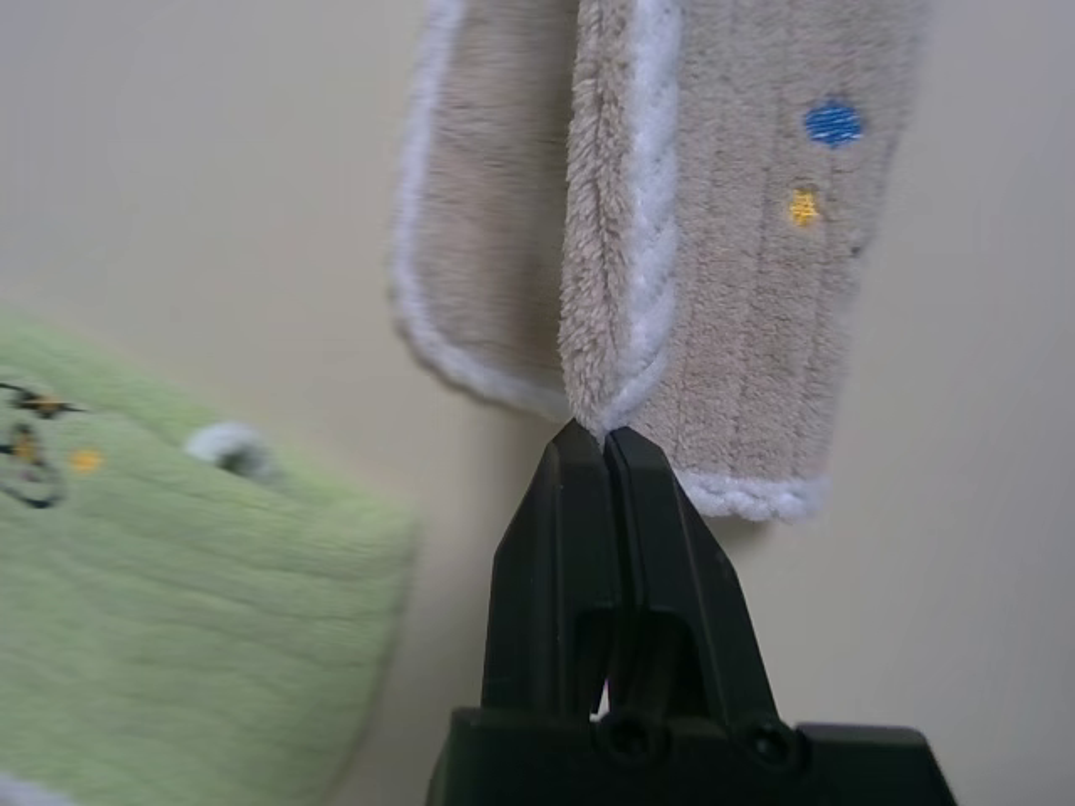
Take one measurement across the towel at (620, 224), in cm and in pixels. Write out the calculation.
Physical size ≈ 12.3 cm
Opposite edges: (402, 188), (861, 265)
Size in pixels = √((861 - 402)² + (265 - 188)²) = 465 px
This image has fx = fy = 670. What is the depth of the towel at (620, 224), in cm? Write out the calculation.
Distance = focal length × physical size / size in pixels = 670 × 12.3 / 465 = 17.7 cm
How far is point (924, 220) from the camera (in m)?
0.165
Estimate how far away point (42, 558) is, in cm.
20.1
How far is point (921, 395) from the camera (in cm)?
17.0
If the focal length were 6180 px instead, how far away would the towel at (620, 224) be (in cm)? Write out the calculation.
Distance = focal length × physical size / size in pixels = 6180 × 12.3 / 465 = 163.5 cm
